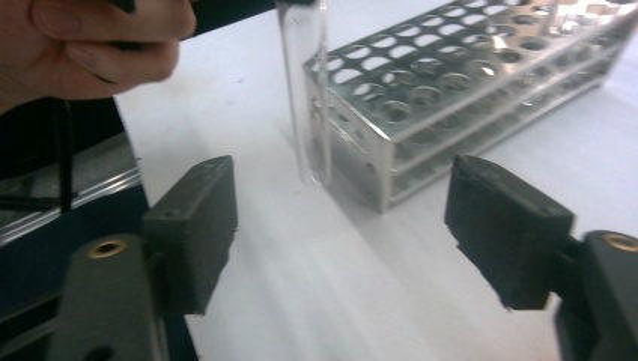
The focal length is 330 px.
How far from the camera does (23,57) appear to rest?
16.0cm

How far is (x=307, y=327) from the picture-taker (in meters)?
0.188

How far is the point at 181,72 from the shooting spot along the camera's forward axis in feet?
1.304

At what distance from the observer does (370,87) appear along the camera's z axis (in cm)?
20.7

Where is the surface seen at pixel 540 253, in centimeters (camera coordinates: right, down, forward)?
(5.0, 1.6, 7.3)

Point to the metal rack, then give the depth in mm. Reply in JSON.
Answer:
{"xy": [452, 91], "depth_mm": 196}

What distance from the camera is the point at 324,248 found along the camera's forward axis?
220 mm

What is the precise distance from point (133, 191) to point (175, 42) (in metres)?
0.232

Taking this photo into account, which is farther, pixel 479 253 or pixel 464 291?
pixel 464 291

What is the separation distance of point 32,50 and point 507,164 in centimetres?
30.0

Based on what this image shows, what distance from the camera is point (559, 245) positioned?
0.072 meters

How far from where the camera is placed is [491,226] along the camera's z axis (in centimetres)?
8.4

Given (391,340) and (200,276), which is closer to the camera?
(200,276)

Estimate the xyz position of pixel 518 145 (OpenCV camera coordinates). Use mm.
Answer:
(159, -29, 257)

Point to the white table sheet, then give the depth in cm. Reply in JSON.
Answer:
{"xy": [339, 286], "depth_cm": 20.1}

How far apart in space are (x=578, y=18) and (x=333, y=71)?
7.07 inches

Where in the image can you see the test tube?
(304,91)

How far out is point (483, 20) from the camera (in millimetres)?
245

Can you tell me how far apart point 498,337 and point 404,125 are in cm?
12.4

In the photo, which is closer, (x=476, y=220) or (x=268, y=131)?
(x=476, y=220)
